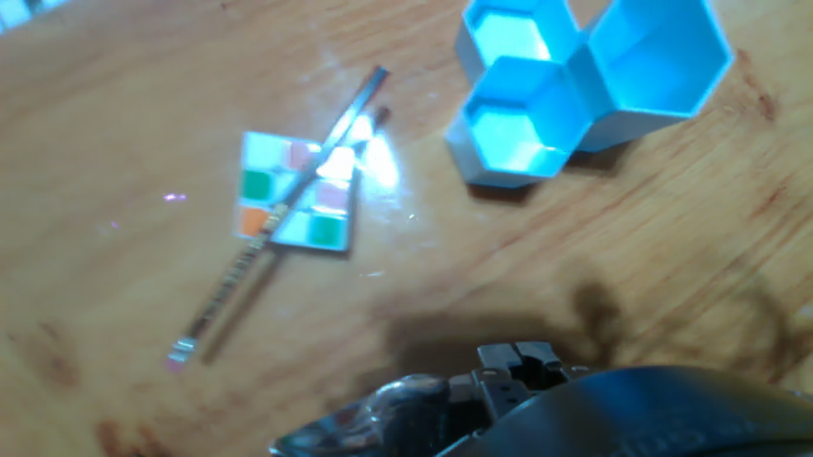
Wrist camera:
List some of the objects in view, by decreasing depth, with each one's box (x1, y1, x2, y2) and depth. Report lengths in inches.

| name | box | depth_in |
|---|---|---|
| blue hexagonal container | [446, 0, 733, 187] | 12.3 |
| colorful checkered square | [235, 132, 356, 251] | 11.6 |

